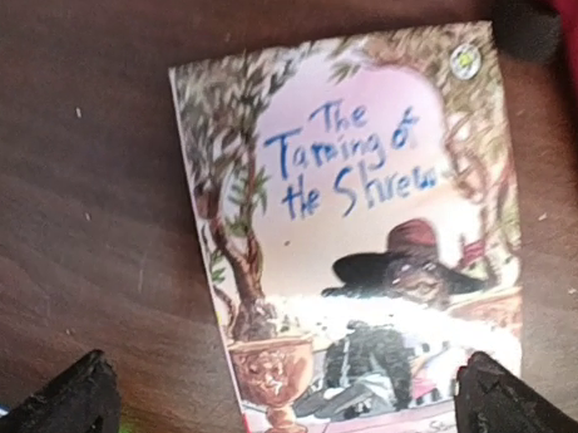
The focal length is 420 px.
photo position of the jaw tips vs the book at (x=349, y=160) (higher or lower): Lower.
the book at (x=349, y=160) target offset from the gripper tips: Right 23 mm, up 22 mm, forward 82 mm.
